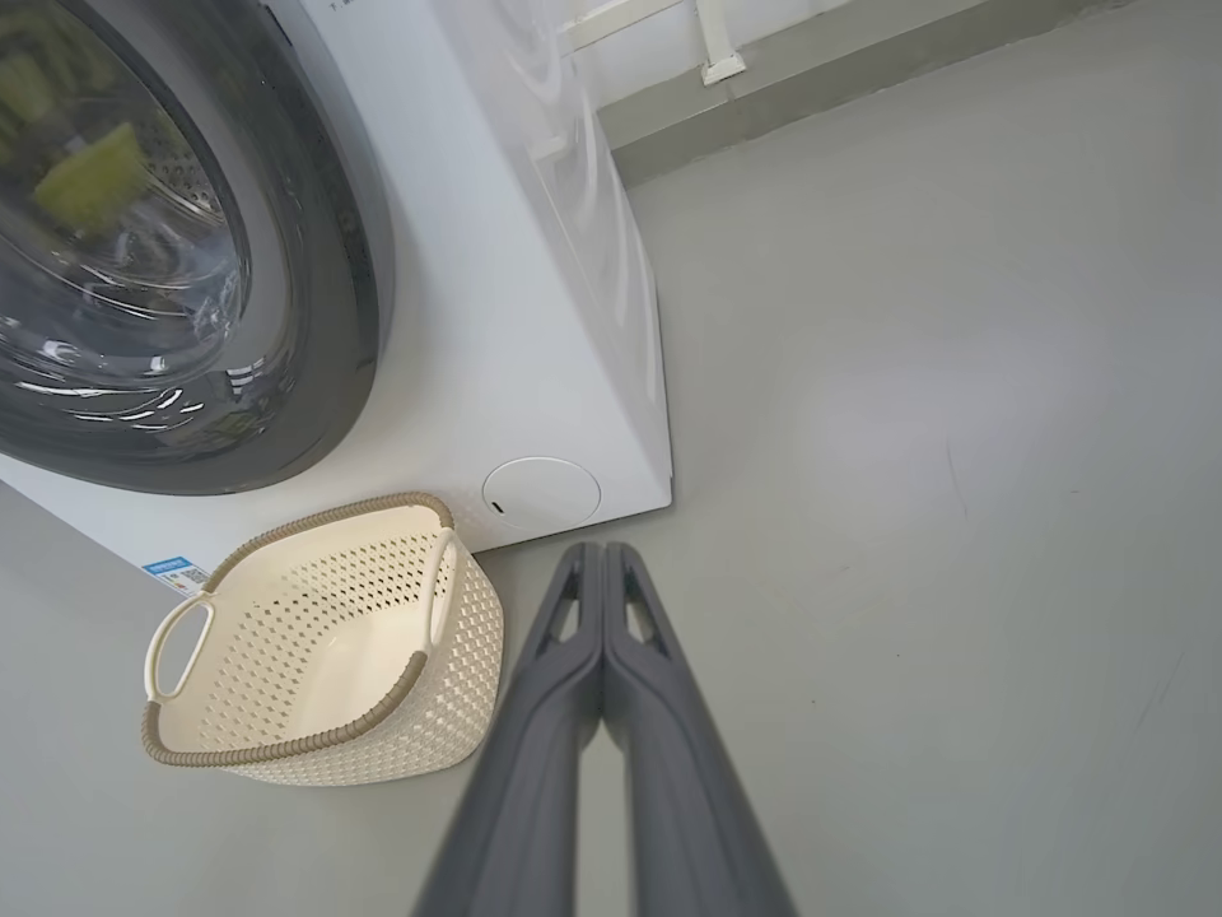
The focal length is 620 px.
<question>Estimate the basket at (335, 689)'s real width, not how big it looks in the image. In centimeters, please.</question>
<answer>30.5cm.</answer>
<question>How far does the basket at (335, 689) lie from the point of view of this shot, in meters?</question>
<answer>0.609m.</answer>
